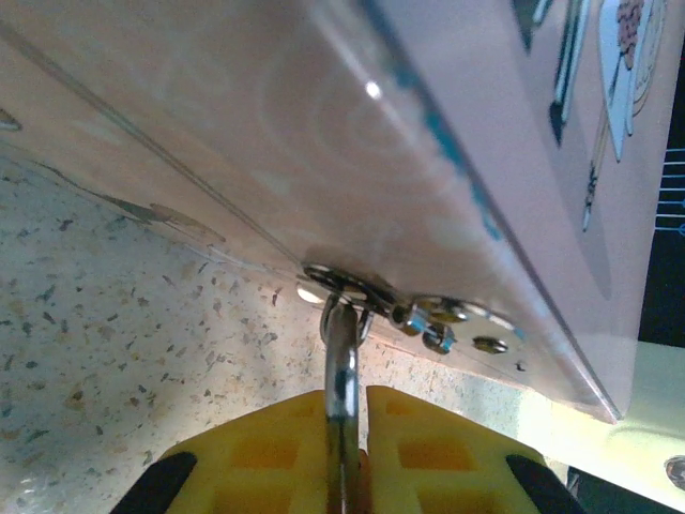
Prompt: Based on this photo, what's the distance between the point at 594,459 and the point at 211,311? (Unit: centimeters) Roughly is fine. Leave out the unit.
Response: 47

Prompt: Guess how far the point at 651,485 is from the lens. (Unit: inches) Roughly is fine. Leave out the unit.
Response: 15

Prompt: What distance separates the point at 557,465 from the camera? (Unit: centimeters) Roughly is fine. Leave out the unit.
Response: 49

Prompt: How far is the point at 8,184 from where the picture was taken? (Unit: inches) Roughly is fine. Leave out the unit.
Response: 3

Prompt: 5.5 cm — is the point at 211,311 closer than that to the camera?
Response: no

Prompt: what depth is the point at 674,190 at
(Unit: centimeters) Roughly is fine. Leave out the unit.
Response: 57

